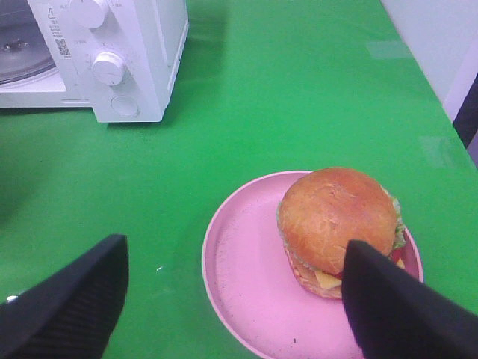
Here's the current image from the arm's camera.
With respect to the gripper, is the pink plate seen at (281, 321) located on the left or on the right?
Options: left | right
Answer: right
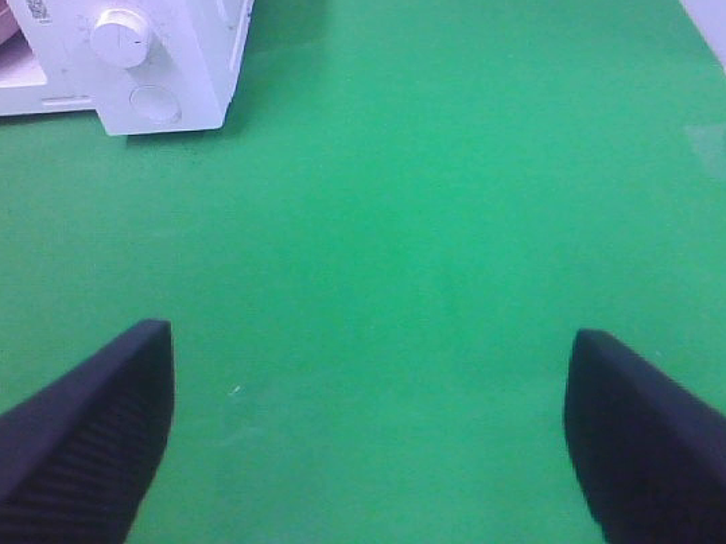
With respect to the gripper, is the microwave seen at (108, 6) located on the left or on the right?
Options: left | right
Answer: left
